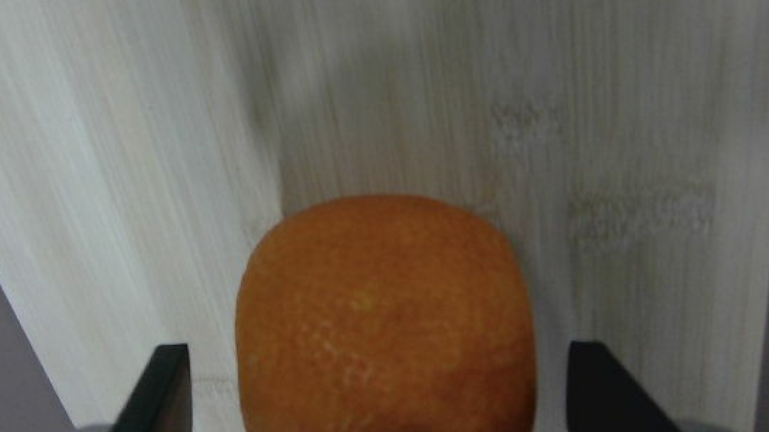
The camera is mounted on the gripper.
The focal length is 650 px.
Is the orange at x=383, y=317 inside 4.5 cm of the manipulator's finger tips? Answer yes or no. Yes
